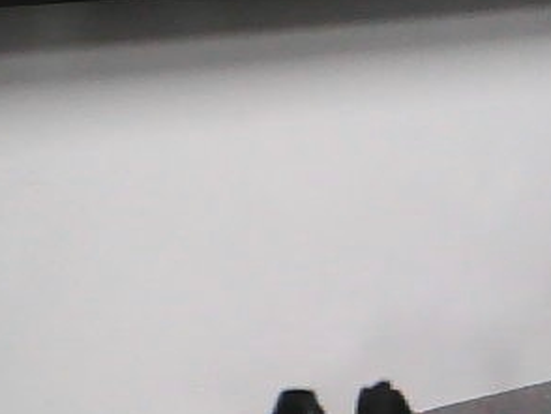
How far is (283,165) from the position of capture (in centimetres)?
59.2

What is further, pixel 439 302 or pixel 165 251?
pixel 439 302

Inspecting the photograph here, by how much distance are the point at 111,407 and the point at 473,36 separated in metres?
0.336

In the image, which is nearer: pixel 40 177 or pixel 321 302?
pixel 40 177

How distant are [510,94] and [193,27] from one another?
0.224m

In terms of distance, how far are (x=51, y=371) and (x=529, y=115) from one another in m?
0.358

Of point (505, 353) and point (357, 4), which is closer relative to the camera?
point (357, 4)

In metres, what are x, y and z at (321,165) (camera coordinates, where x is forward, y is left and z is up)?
(0.599, -0.030, 0.027)

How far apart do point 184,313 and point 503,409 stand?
242 mm

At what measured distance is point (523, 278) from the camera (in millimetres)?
661

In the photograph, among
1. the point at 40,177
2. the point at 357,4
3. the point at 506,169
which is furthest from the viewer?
the point at 506,169

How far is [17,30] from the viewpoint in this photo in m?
0.527

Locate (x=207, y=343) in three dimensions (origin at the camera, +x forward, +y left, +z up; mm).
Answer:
(603, 44, -88)

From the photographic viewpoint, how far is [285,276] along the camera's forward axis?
0.608 metres

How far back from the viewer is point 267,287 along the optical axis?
60.6cm

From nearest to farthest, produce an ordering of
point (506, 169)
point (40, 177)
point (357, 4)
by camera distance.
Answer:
point (40, 177) → point (357, 4) → point (506, 169)

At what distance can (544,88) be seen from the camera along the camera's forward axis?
0.633 meters

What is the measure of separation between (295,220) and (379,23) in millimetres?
138

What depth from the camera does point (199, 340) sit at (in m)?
0.600

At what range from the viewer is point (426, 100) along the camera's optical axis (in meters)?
0.610

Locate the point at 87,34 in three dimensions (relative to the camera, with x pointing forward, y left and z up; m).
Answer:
(0.540, 0.108, 0.099)

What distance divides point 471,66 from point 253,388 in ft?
0.855

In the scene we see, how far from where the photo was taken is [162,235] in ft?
1.895
